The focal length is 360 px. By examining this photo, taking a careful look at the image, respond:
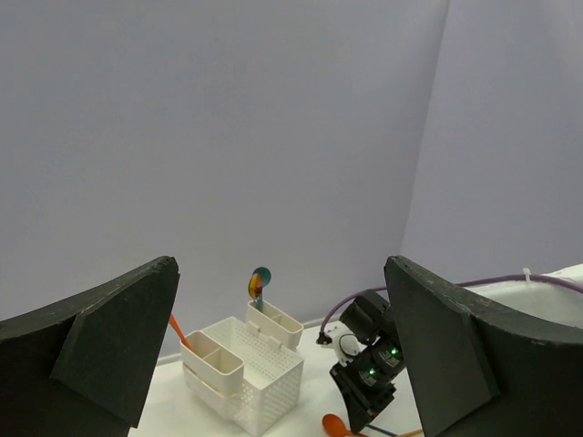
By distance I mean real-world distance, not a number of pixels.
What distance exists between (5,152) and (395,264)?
2.030 ft

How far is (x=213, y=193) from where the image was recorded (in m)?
0.72

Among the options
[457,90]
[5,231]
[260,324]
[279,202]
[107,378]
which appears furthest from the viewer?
[457,90]

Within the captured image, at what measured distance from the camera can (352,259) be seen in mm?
996

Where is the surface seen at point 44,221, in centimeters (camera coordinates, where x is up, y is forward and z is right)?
(0.3, 57.5, -40.7)

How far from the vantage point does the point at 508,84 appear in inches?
30.99

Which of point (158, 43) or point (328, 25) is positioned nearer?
point (158, 43)

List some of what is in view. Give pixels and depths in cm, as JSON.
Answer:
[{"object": "box", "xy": [264, 387], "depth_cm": 56.1}]

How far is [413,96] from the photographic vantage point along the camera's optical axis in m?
0.92

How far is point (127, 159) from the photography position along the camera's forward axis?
615mm

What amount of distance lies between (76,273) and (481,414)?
2.294 ft

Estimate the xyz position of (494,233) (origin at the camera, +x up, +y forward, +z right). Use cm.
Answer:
(-2.4, 85.0, 48.1)

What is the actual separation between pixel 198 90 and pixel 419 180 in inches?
26.00

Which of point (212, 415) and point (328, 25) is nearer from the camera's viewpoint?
point (212, 415)

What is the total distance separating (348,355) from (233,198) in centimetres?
38.0

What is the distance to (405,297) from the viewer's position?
120mm

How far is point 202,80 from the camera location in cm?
63.9

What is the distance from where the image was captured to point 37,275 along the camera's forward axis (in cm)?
59.4
